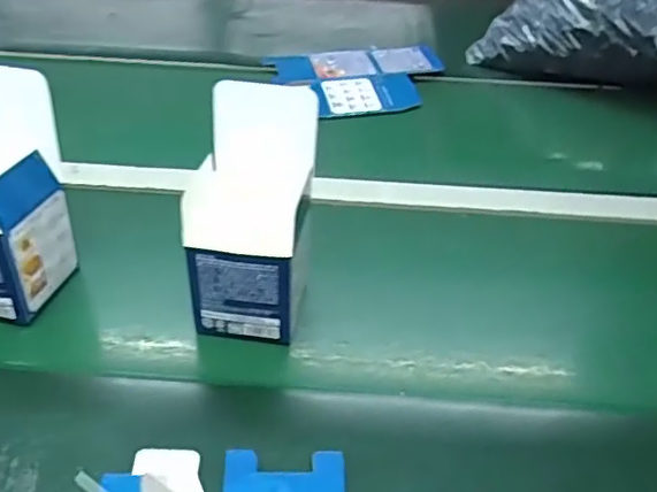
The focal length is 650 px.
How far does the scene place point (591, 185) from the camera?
0.956m

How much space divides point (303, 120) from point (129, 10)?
676mm

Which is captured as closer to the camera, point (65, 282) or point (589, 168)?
point (65, 282)

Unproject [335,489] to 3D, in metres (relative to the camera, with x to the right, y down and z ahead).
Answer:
(0.004, 0.160, 0.429)

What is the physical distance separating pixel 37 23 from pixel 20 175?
612mm

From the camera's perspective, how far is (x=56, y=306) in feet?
1.812

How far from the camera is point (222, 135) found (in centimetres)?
49.0

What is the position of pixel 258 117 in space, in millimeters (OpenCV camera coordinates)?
(-51, -94, 474)

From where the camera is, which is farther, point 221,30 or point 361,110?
point 221,30

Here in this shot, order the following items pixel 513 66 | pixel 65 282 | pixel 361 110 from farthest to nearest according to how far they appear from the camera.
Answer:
pixel 513 66 > pixel 361 110 > pixel 65 282

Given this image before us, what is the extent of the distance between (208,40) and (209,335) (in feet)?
1.955

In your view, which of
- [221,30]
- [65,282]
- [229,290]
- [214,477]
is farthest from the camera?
[221,30]

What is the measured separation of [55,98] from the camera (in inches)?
27.84

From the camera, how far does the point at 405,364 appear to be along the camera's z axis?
1.695ft

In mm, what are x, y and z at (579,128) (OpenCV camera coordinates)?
(352, -165, 926)

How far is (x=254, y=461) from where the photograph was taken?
44.0cm

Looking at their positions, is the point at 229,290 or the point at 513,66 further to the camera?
the point at 513,66

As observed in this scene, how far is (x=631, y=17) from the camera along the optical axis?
78.5cm

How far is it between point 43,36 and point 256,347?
2.269ft

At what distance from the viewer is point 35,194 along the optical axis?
0.507m

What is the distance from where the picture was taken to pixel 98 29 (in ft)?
3.220

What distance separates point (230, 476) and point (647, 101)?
28.50 inches

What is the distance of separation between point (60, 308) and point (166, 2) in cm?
66.2
